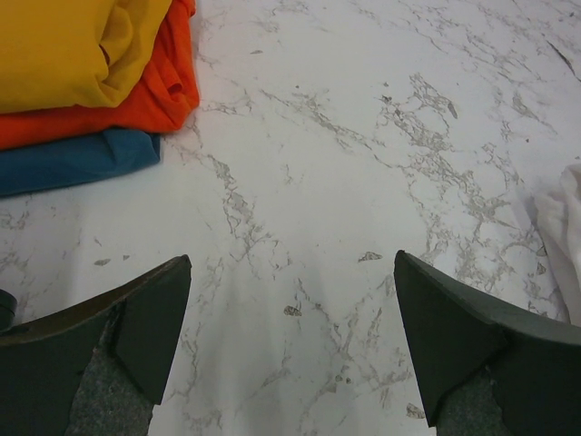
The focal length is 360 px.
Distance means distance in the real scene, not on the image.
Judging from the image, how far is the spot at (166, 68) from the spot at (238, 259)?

Approximately 166 millimetres

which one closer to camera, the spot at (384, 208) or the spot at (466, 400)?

The spot at (466, 400)

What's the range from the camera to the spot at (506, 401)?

Approximately 72 millimetres

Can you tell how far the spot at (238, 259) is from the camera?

Approximately 231 millimetres

